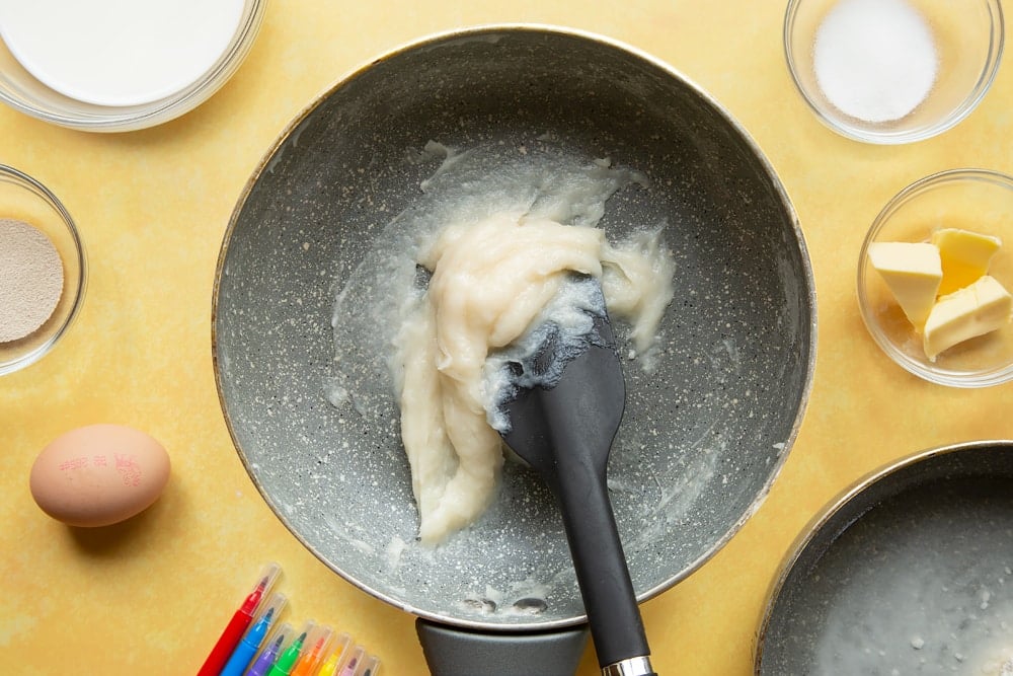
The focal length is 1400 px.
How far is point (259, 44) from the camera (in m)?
0.59
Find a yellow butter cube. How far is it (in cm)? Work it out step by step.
Position in the image: (909, 276)
Edges: (891, 242), (928, 315)
Apparent size = √((928 - 891)² + (315 - 242)²) = 82 px
True size ≈ 3.3 cm
Depth = focal length · true size / apparent size = 1400 · 3.3 / 82 = 56.3 cm
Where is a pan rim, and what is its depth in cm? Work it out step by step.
Position in the image: (651, 63)
Edges: (353, 68), (722, 544)
Apparent size = √((722 - 353)² + (544 - 68)²) = 602 px
True size ≈ 23.0 cm
Depth = focal length · true size / apparent size = 1400 · 23.0 / 602 = 53.5 cm
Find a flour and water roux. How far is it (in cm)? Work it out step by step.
Position in the image: (494, 304)
Edges: (421, 538), (573, 161)
Apparent size = √((573 - 421)² + (538 - 161)²) = 406 px
True size ≈ 16.7 cm
Depth = focal length · true size / apparent size = 1400 · 16.7 / 406 = 57.6 cm
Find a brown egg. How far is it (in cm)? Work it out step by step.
Position in the image: (99, 474)
Edges: (30, 487), (168, 462)
Apparent size = √((168 - 30)² + (487 - 462)²) = 140 px
True size ≈ 5.7 cm
Depth = focal length · true size / apparent size = 1400 · 5.7 / 140 = 57.0 cm
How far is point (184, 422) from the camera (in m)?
0.59
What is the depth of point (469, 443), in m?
0.56
